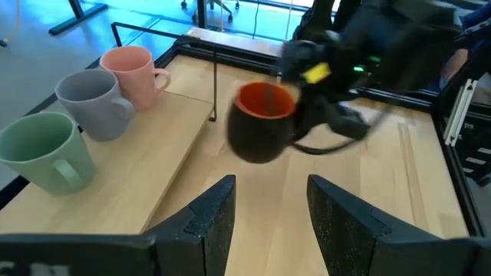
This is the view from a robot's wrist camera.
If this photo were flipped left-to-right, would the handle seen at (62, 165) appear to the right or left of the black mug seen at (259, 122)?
right

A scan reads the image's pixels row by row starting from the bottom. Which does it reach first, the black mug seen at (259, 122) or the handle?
the handle

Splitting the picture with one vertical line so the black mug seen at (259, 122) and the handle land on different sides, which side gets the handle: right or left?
left

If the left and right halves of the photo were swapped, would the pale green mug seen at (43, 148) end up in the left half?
no

